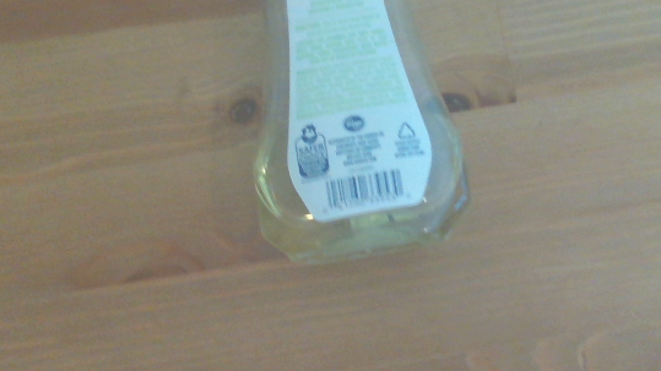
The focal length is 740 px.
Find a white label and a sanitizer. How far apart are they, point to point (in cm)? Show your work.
White label: at (358, 134), depth ≈ 25.8 cm
Sanitizer: at (361, 176), depth ≈ 25.5 cm
Offset across the image ≈ 1.5 cm
Depth offset = 25.8 − 25.5 = 0.3 cm
Total distance = √(offset across the image² + depth offset²) = √(1.5² + 0.3²) = 1.5 cm
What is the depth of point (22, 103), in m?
0.298
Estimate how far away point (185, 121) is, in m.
0.295
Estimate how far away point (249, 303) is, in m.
0.279
